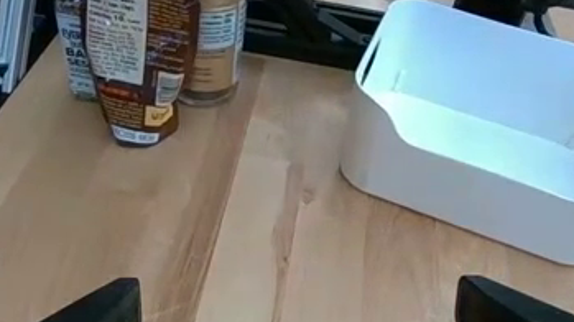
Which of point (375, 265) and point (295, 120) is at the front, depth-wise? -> point (375, 265)
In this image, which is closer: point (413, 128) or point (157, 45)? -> point (157, 45)
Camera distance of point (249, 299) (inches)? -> 12.0
